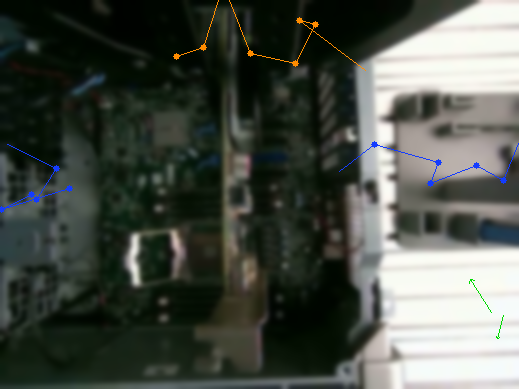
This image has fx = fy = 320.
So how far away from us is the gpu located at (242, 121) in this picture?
The depth is 13.5 cm.

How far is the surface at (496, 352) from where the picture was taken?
About 42.2 cm from the camera.

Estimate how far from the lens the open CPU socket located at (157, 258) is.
That's 40.9 cm.

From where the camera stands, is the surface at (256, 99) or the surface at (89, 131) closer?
Should be the surface at (256, 99).

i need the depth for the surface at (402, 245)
I'd estimate 42.3 cm.

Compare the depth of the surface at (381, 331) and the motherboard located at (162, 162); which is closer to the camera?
That's the surface at (381, 331).

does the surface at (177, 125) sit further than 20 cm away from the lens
yes

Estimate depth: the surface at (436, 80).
I'd say 43.4 cm.

